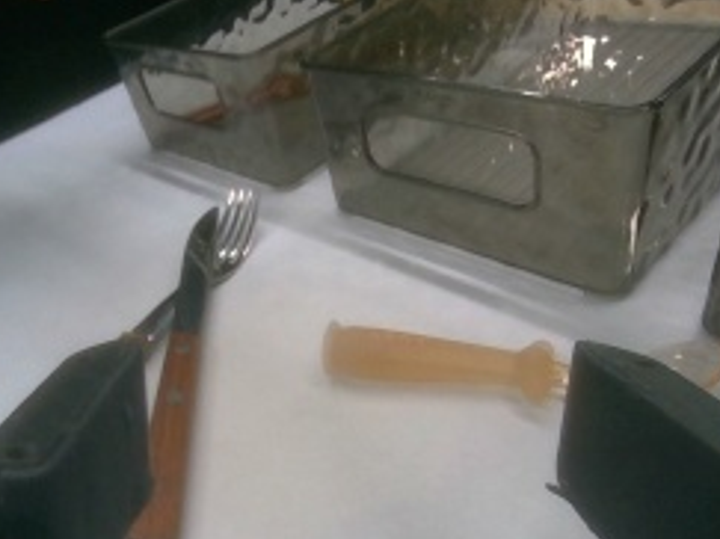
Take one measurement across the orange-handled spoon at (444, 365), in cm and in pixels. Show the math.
Physical size ~ 1.9 cm
Endpoints: (443, 390), (447, 340)
Size in pixels = sqrt((447 - 443)**2 + (390 - 340)**2) = 50 px
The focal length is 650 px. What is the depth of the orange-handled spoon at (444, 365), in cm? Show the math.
Depth = focal length * physical size / size in pixels = 650 * 1.9 / 50 = 24.7 cm
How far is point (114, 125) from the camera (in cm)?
49.3
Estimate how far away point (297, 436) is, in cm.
22.8
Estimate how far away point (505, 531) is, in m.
0.185
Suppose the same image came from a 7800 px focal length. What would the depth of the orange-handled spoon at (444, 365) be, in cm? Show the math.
Depth = focal length * physical size / size in pixels = 7800 * 1.9 / 50 = 296.4 cm
